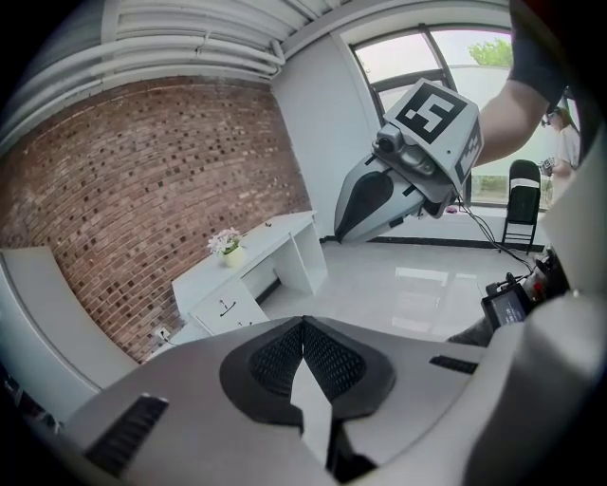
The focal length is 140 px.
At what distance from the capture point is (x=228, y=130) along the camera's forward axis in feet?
3.749

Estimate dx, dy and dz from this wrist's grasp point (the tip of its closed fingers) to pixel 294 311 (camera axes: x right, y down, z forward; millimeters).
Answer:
(-93, 587, 1172)

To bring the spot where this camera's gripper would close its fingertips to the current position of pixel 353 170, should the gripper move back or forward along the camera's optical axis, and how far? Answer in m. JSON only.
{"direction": "forward", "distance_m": 0.058}

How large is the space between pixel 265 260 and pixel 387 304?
121.6 centimetres

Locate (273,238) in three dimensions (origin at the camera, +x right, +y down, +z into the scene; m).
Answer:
(-0.213, -0.040, 1.008)

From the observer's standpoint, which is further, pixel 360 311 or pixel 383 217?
pixel 360 311

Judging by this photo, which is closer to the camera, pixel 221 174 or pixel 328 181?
pixel 221 174

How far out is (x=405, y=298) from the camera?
1012 millimetres

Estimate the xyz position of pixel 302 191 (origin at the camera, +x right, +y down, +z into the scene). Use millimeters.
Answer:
(-21, -788, 2052)

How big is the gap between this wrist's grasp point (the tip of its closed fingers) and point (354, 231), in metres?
0.096

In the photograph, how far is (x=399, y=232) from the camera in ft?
5.319

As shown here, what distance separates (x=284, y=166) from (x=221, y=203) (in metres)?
0.991

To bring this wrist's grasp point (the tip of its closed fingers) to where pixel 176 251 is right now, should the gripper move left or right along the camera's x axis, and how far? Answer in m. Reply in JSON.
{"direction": "left", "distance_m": 1.030}

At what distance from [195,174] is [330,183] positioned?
1.572 m

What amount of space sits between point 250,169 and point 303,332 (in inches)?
65.97

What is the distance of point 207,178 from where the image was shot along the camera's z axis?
3.540 feet

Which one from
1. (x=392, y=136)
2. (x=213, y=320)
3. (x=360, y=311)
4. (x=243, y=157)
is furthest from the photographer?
(x=243, y=157)

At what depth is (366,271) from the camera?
1.449 metres

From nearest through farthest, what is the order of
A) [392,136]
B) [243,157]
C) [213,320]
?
[392,136] < [213,320] < [243,157]

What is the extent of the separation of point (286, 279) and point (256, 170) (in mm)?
1271

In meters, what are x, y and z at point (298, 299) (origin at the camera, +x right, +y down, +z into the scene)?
(-0.053, 0.565, 1.410)

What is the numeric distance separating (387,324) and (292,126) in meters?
2.485

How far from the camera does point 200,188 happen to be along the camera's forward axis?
1.048 metres

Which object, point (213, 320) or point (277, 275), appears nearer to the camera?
point (213, 320)

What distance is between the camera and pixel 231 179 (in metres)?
1.260

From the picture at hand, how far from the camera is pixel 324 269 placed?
1.585m

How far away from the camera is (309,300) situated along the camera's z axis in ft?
4.465
